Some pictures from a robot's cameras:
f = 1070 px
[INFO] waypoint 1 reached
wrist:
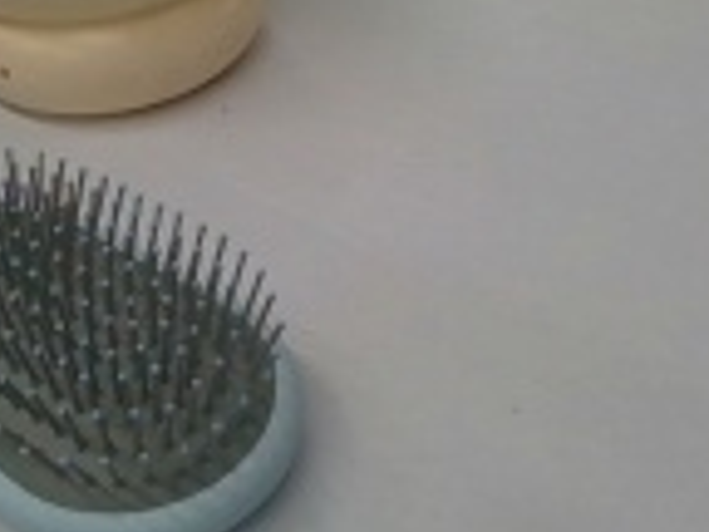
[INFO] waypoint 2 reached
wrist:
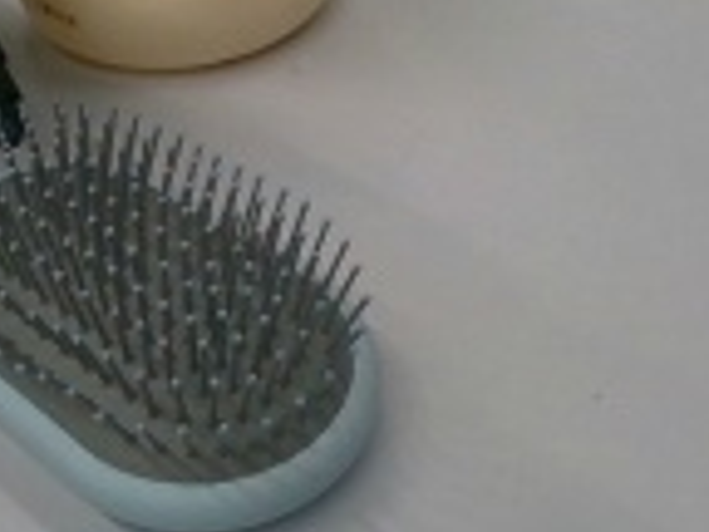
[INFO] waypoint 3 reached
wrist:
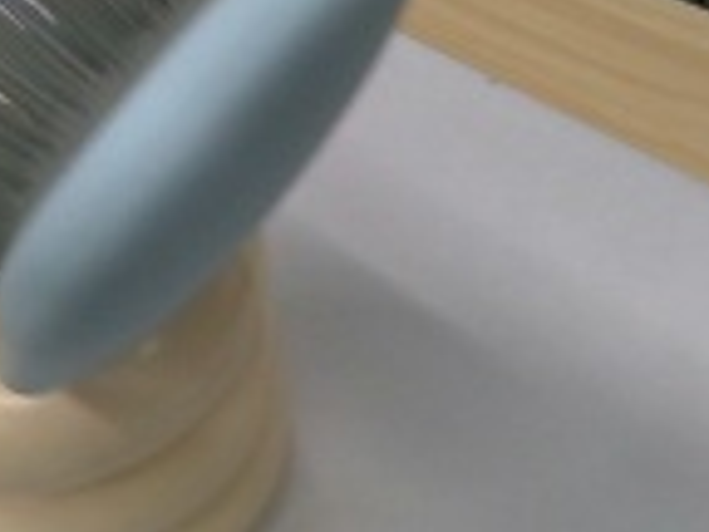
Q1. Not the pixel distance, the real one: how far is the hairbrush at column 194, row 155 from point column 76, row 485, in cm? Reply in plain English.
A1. Point column 76, row 485 lies at a distance from the hairbrush at column 194, row 155 of about 12.4 cm.

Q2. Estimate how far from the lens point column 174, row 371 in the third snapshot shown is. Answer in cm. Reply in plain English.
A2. The z-distance from the camera to point column 174, row 371 in the third snapshot shown is 20.1 cm.

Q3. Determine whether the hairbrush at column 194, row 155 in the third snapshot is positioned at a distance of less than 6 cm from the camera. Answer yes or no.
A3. No.

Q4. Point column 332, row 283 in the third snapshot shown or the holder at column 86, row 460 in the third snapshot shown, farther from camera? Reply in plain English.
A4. Comparing how far point column 332, row 283 in the third snapshot shown and the holder at column 86, row 460 in the third snapshot shown are from the camera, the farther is point column 332, row 283 in the third snapshot shown.

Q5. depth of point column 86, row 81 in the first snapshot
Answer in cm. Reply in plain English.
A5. Looking through the camera, point column 86, row 81 in the first snapshot is about 30.6 cm away.

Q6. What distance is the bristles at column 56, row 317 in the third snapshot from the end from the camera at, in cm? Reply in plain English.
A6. In camera coordinates, the bristles at column 56, row 317 in the third snapshot from the end has a depth of 21.3 cm.

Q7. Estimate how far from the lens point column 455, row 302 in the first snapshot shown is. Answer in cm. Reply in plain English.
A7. In camera coordinates, point column 455, row 302 in the first snapshot shown has a depth of 25.9 cm.

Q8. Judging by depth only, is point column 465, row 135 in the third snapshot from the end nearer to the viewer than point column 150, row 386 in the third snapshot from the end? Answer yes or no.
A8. No.

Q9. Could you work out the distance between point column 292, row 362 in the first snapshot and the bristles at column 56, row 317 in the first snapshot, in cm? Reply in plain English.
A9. A straight line from point column 292, row 362 in the first snapshot to the bristles at column 56, row 317 in the first snapshot would be 5.8 cm long.

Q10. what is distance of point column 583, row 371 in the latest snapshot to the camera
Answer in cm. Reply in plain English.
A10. The camera is separated from point column 583, row 371 in the latest snapshot by 30.8 cm.

